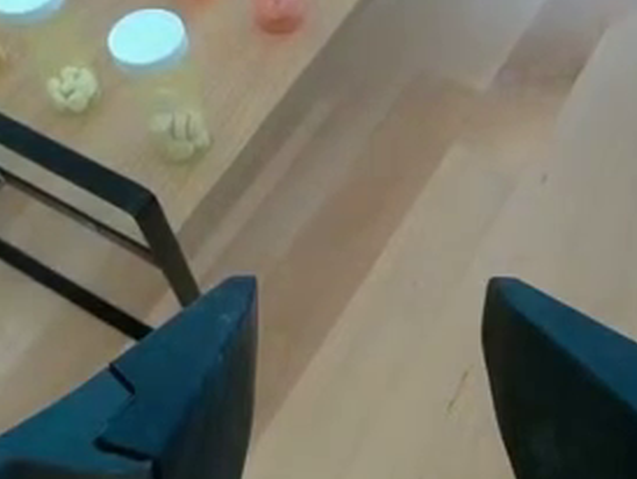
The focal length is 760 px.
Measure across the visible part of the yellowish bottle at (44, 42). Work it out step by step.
True span ≈ 2.5 cm
Endpoints: (20, 53), (75, 29)
Span in the image = sqrt((75 - 20)^2 + (53 - 29)^2) = 60 px
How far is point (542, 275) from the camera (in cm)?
42.2
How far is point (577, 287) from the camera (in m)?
0.42
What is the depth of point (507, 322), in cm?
9.7
